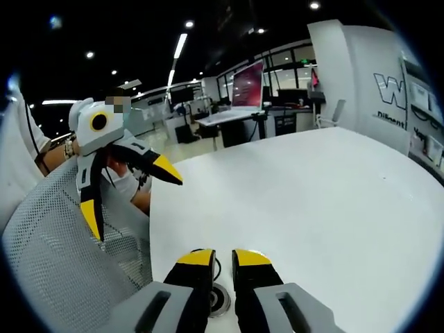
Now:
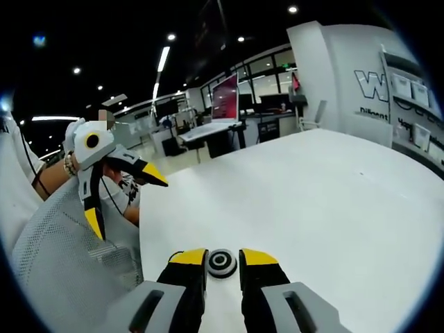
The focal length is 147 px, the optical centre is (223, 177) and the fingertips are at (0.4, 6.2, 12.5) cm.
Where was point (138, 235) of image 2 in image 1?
[148, 225]
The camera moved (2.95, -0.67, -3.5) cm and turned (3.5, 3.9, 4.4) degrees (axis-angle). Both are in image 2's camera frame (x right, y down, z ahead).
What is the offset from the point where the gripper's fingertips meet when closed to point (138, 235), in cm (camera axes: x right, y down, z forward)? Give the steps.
Same point in image 1: (148, 225)
Lens distortion: too large to triangulate
Depth by eye ≈ 26.6 cm
Right of the camera ≈ -18.9 cm
Down from the camera ≈ 12.9 cm
From the fingertips = (right, down, depth) − fingertips = (-18.9, 12.9, 26.6) − (0.4, 6.2, 12.5) = (-19.3, 6.7, 14.1) cm
Between the fingers? no
